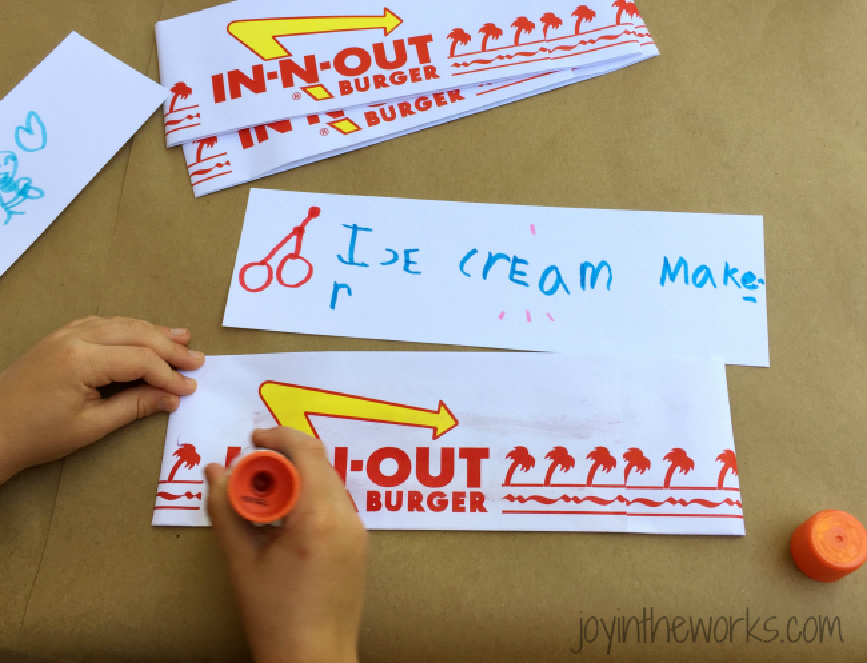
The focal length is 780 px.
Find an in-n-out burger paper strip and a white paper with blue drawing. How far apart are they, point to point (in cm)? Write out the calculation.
In-n-out burger paper strip: pixel (478, 440), depth ≈ 39.5 cm
White paper with blue drawing: pixel (504, 278), depth ≈ 42.0 cm
Difference across the image ≈ 8.6 cm
Depth difference = 42.0 - 39.5 = 2.5 cm
Total distance = √(difference across the image² + depth difference²) = √(8.6² + 2.5²) = 9.0 cm
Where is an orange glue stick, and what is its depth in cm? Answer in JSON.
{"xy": [264, 487], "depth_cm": 33.4}
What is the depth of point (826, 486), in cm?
39.4
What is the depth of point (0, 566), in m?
0.384
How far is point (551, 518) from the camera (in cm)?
38.7
